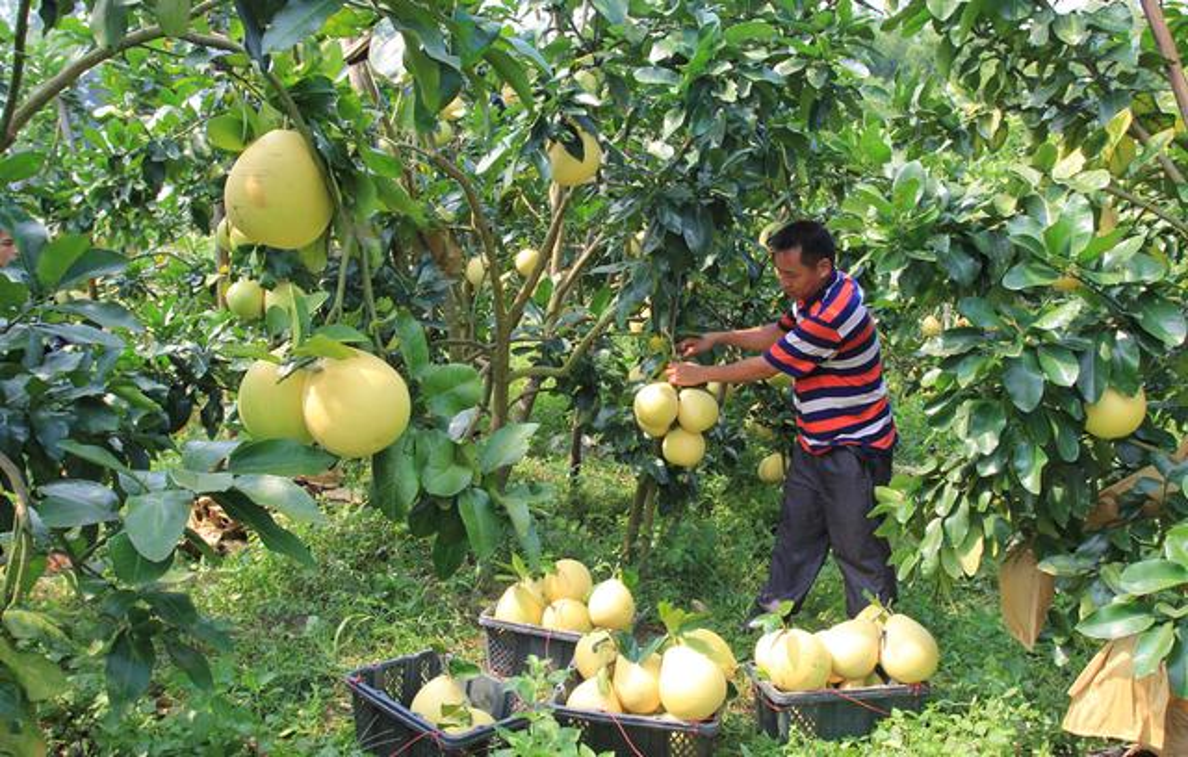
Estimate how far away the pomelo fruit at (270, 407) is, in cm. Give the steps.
Edge pixels: (261, 359), (261, 440)
True span ≈ 10.1 cm
Apparent span = 440 - 359 = 81 px
Focal length ≈ 1000 px
Distance = focal length · true span / apparent span = 1000 · 10.1 / 81 = 124.7 cm
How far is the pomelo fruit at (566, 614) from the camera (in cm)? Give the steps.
Edge pixels: (541, 618), (592, 625)
True span ≈ 15.9 cm
Apparent span = √((592 - 541)² + (625 - 618)²) = 51 px
Distance = focal length · true span / apparent span = 1000 · 15.9 / 51 = 311.8 cm
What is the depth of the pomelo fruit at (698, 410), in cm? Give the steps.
Edge pixels: (698, 388), (698, 433)
True span ≈ 16.0 cm
Apparent span = 433 - 388 = 45 px
Distance = focal length · true span / apparent span = 1000 · 16.0 / 45 = 355.6 cm
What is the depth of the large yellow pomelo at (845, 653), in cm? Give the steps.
Edge pixels: (817, 634), (879, 634)
True span ≈ 17.9 cm
Apparent span = 879 - 817 = 62 px
Distance = focal length · true span / apparent span = 1000 · 17.9 / 62 = 288.7 cm
